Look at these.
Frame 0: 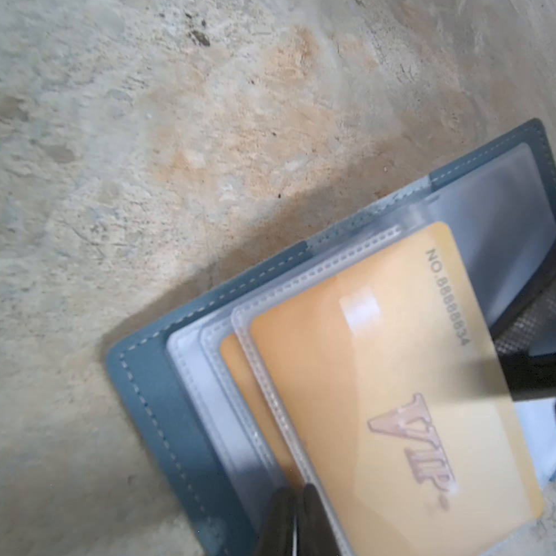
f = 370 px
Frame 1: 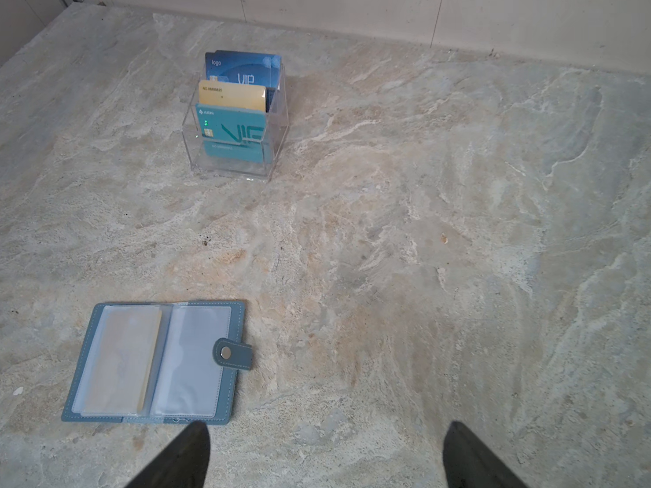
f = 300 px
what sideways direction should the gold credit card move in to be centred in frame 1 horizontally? right
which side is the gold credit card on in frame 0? right
